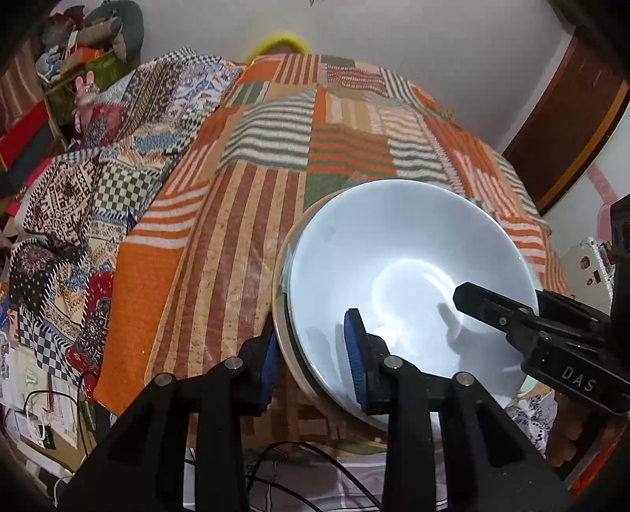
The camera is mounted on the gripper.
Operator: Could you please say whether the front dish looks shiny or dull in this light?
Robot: It looks shiny, with a bright reflection on its surface.
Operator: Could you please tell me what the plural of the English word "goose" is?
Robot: The plural of "goose" is "geese".
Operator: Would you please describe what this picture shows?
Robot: Black gripper jaws hold a stack of round dishes with a white one in front, above a surface covered with an orange striped patchwork cloth, with another patterned cloth and assorted clutter to the left.
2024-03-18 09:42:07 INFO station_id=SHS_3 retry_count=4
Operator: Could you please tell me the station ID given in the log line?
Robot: The station ID is SHS_3.
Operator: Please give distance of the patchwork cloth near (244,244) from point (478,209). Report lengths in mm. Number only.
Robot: 183
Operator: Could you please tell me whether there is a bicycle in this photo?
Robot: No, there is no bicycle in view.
